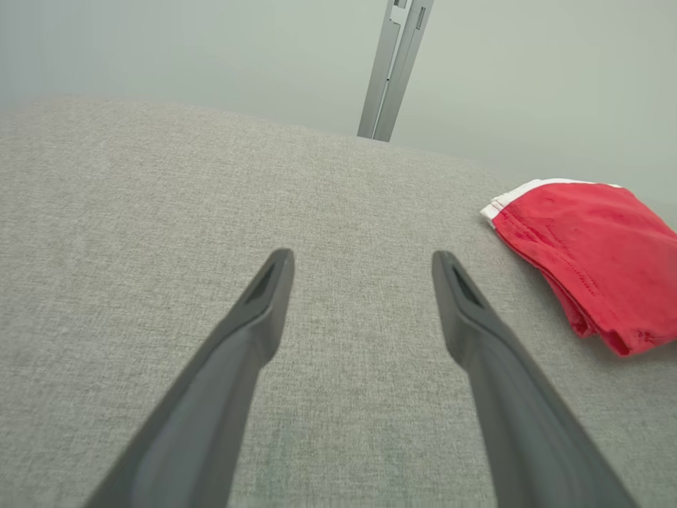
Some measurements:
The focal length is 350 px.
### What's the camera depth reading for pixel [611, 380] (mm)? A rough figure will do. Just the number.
202

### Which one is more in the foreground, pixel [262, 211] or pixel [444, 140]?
pixel [262, 211]

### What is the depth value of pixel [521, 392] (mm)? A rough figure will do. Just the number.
62

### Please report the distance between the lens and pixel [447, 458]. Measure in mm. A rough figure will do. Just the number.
158

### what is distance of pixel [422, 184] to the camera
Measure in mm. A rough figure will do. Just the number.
335

